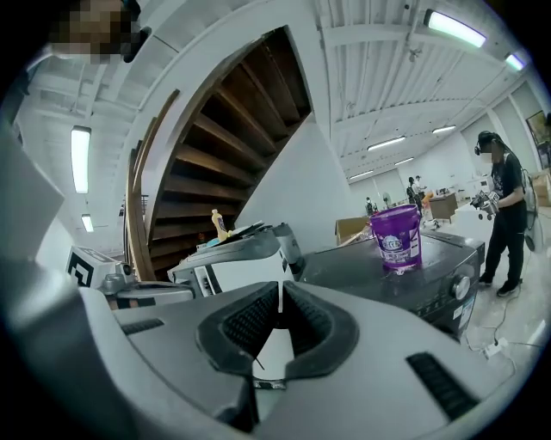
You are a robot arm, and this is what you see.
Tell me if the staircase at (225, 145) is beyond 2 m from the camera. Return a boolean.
false
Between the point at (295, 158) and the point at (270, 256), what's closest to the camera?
point at (270, 256)
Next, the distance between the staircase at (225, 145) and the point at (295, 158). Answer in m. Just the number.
0.99
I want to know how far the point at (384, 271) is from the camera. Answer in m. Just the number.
0.33
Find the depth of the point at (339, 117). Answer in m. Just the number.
1.89
